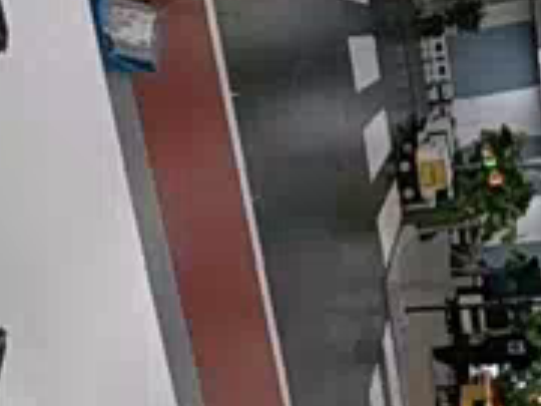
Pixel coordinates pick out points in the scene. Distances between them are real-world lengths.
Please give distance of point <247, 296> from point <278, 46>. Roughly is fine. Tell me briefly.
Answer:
I get 6 ft.
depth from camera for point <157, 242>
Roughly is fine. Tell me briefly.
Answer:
It's about 8 ft away.
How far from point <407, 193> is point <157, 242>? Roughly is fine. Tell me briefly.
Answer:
Somewhere around 23 ft.
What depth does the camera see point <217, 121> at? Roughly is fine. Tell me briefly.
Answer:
Roughly 10 ft.
